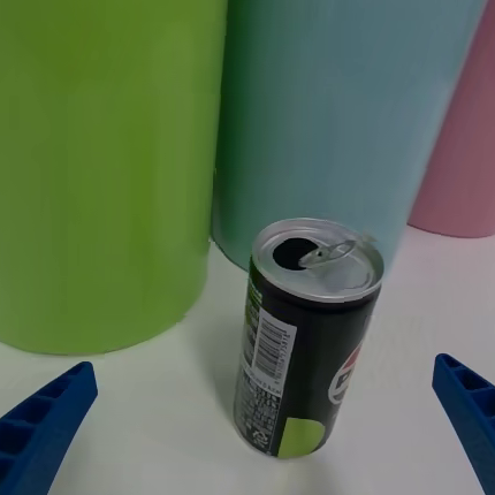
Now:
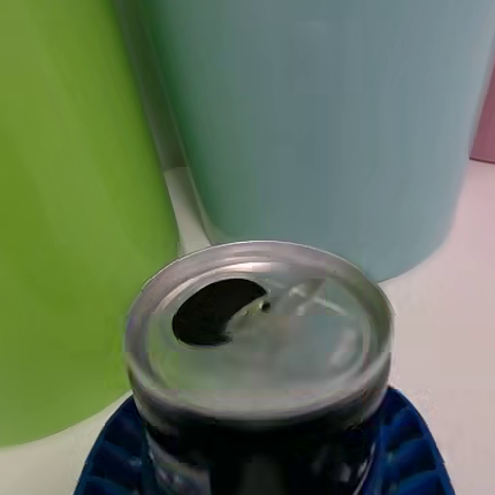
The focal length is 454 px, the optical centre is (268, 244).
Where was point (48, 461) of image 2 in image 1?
[103, 368]
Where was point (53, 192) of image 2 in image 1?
[178, 173]
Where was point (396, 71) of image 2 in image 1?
[378, 147]
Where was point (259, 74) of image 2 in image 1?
[300, 133]
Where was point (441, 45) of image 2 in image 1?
[404, 138]
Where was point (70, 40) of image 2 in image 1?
[210, 91]
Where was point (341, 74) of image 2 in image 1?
[347, 142]
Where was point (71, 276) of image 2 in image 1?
[166, 230]
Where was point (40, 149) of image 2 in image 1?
[183, 146]
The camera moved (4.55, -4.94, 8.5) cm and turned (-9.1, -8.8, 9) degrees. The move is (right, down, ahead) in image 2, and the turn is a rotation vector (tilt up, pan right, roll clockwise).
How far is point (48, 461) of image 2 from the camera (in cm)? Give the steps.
Same point in image 1: (103, 368)
Lens distortion: small
With the camera's turn undone = (103, 368) rotated by (9.1, 8.8, -9) degrees = (196, 307)
Parallax in y = 307 − 461 = -154 px
Pixels from centre = 307 − 244 = 63 px
Depth = (focal length × move down − pixels from centre × move ahead) ÷ parallax = (454 × (-4.94) − 63 × 8.5) ÷ (-154) = (-2242.76 − 535.5) ÷ (-154) = -2778.26 ÷ (-154) = 18.0 cm
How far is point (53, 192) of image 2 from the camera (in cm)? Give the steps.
Same point in image 1: (178, 173)
Lens distortion: small
With the camera's turn undone = (178, 173) rotated by (9.1, 8.8, -9) degrees = (231, 109)
Parallax in x = 231 − 53 = 178 px
Pixels from centre = 231 − 268 = -37 px
Depth = (focal length × move right − pixels from centre × move ahead) ÷ parallax = (454 × 4.55 − (-37) × 8.5) ÷ 178 = (2065.7 − (-314.5)) ÷ 178 = 2380.2 ÷ 178 = 13.4 cm
